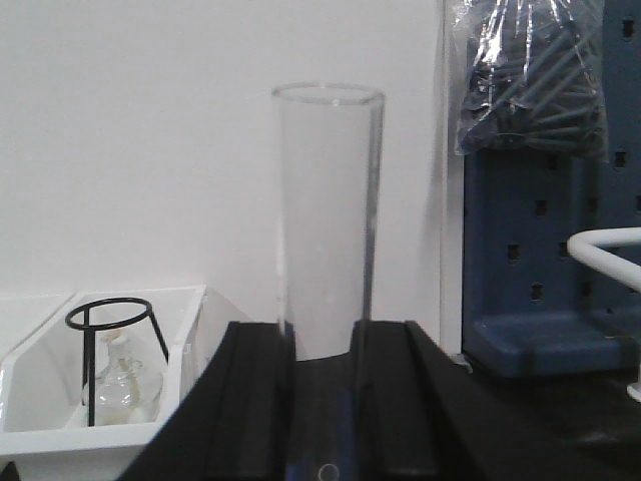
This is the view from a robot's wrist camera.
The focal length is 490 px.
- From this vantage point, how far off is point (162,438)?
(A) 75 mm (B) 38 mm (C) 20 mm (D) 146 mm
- (A) 75 mm
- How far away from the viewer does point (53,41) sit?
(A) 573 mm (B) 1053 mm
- (A) 573 mm
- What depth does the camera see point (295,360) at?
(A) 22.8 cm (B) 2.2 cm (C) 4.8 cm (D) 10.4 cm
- (D) 10.4 cm
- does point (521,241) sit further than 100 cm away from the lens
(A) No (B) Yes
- (A) No
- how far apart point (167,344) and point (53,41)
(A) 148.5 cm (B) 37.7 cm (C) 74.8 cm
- (B) 37.7 cm
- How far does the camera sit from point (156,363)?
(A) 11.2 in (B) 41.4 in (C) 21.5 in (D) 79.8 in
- (C) 21.5 in
